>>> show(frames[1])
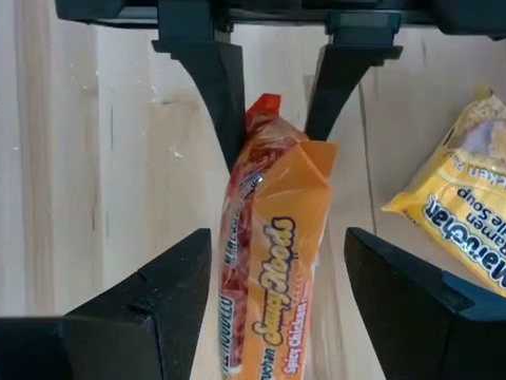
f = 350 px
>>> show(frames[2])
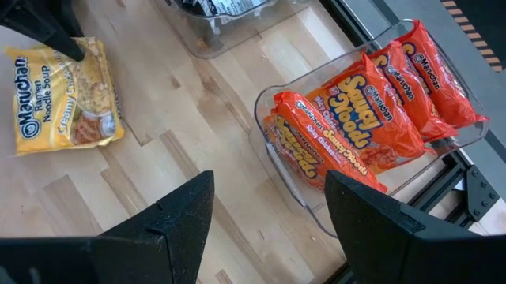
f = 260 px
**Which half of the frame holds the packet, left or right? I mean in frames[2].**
Left

